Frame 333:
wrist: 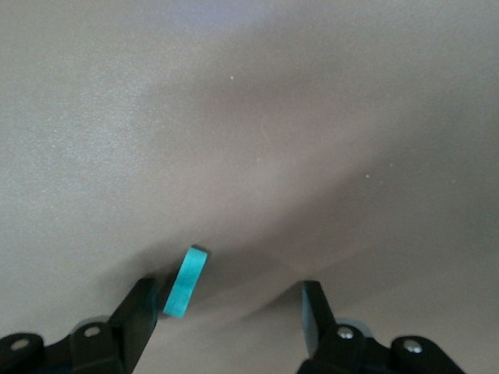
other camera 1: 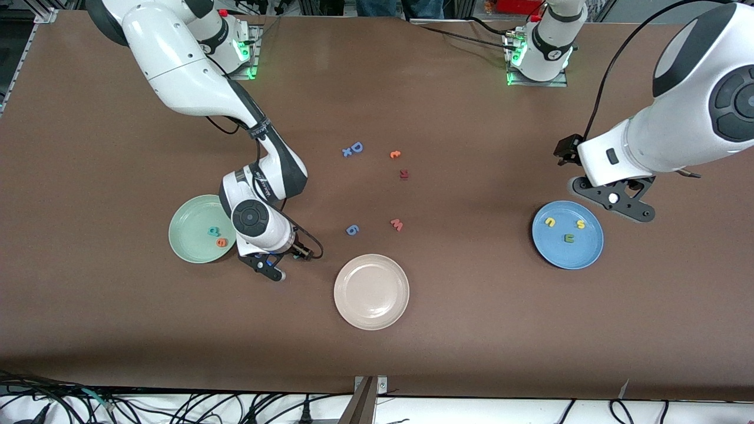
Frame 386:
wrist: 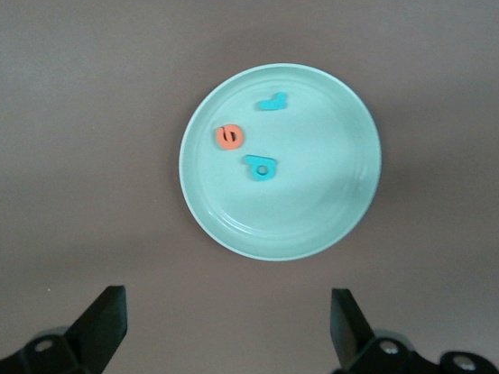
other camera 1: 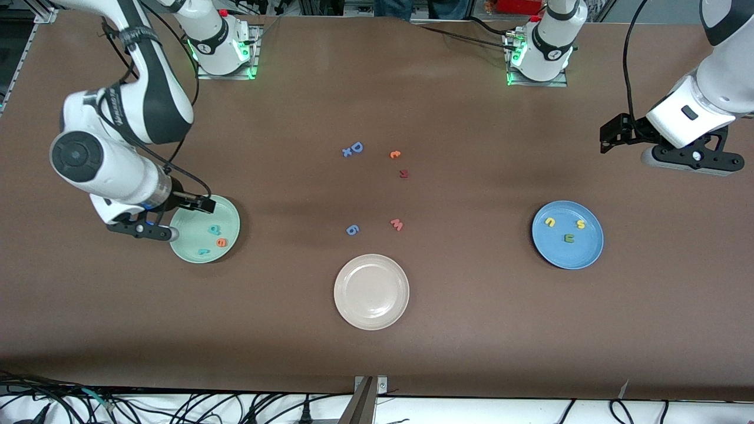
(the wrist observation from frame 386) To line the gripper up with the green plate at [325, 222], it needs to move 0.088 meters right.
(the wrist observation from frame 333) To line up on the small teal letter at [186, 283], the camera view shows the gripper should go up.
